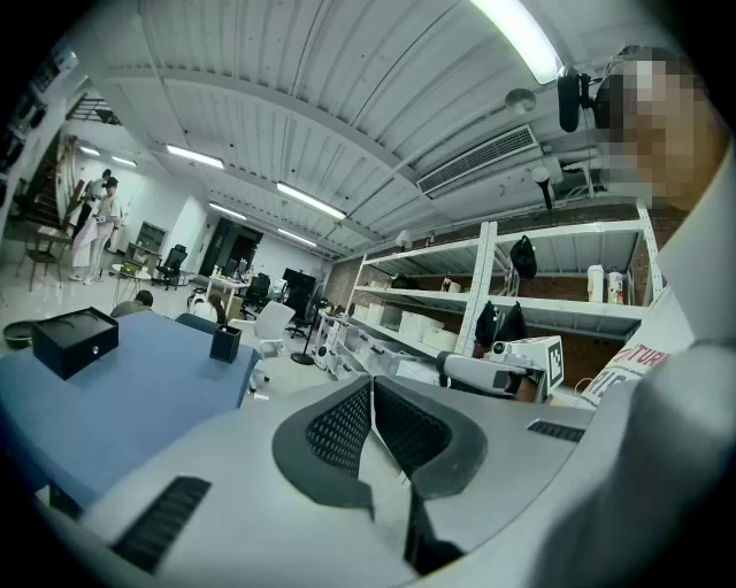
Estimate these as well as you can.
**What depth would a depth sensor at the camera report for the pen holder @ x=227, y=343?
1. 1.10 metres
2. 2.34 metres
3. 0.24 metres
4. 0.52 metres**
4. 0.52 metres

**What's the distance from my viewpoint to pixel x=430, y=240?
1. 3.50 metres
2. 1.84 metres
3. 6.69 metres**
2. 1.84 metres

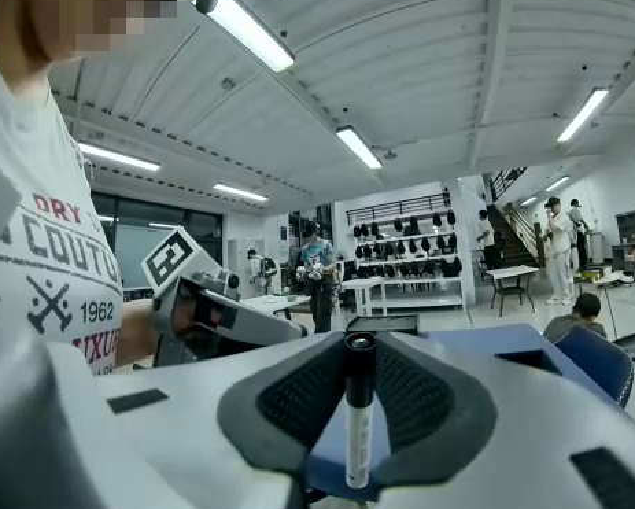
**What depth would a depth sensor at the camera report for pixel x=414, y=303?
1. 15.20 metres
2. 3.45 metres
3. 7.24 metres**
2. 3.45 metres

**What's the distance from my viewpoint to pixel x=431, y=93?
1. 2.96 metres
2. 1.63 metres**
2. 1.63 metres

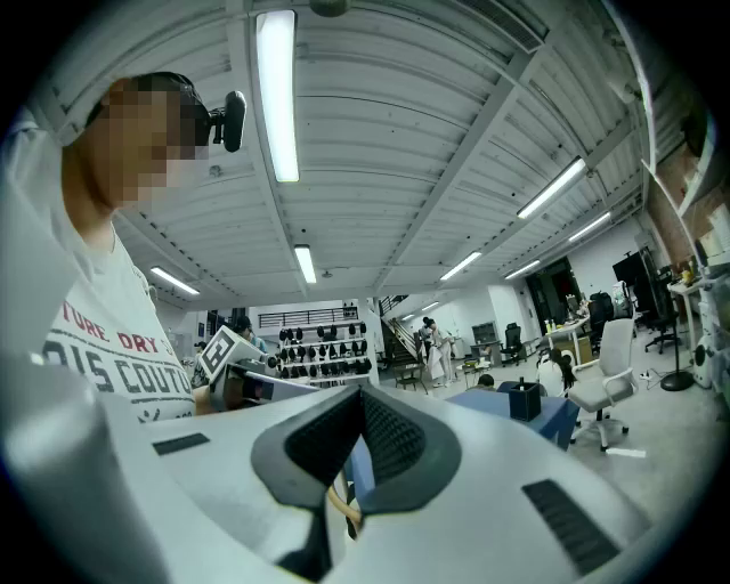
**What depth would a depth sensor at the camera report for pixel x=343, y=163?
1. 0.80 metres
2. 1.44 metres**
2. 1.44 metres

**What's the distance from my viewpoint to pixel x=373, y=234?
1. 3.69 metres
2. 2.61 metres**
2. 2.61 metres

